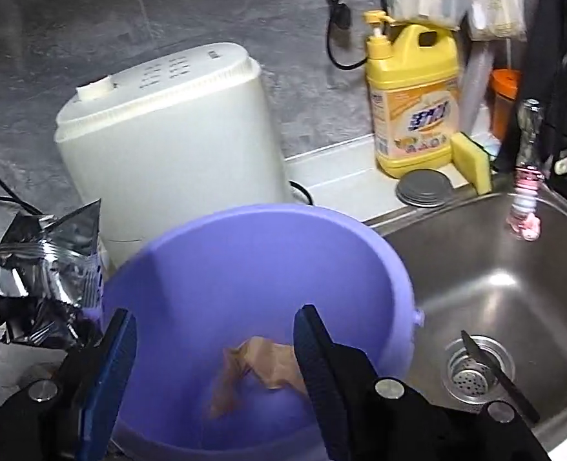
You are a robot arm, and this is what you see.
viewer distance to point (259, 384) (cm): 30.3
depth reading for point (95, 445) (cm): 6.8
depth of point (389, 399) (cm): 7.2
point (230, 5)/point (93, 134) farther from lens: point (230, 5)
